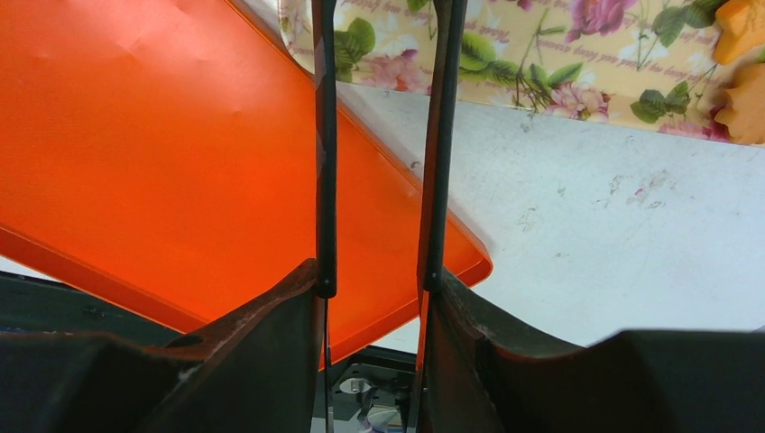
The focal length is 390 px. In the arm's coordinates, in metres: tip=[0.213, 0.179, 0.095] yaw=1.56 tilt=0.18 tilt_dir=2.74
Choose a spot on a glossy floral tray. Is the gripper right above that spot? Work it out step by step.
Glossy floral tray: pixel (596, 60)
Spot straight below the gripper: (363, 150)
Offset right in the image ≈ 0.113 m
Offset up in the image ≈ 0.047 m
Image right, in the arm's axes = (cos(yaw), sin(yaw)) = (cos(1.56), sin(1.56)) = (0.011, 1.000)
Image up, in the arm's axes = (-sin(yaw), cos(yaw)) = (-1.000, 0.011)
Move = offset right × image right + offset up × image up = 0.113 × (0.011, 1.000) + 0.047 × (-1.000, 0.011) = (-0.046, 0.114) m
New position = tip + move = (0.213, 0.179) + (-0.046, 0.114) = (0.167, 0.293) m
Distance to move = √((-0.046)² + 0.114²) = 0.123 m
Lined up (within 0.02 m)? 0.123 ≥ 0.02, so no
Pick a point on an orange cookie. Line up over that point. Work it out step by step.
Orange cookie: pixel (741, 112)
Spot straight below the gripper: (363, 150)
Offset right in the image ≈ 0.188 m
Offset up in the image ≈ 0.027 m
Image right, in the arm's axes = (cos(yaw), sin(yaw)) = (cos(1.56), sin(1.56)) = (0.011, 1.000)
Image up, in the arm's axes = (-sin(yaw), cos(yaw)) = (-1.000, 0.011)
Move = offset right × image right + offset up × image up = 0.188 × (0.011, 1.000) + 0.027 × (-1.000, 0.011) = (-0.025, 0.188) m
New position = tip + move = (0.213, 0.179) + (-0.025, 0.188) = (0.188, 0.367) m
Distance to move = √((-0.025)² + 0.188²) = 0.190 m
Lined up before moving (within 0.02 m)? 0.190 ≥ 0.02, so no
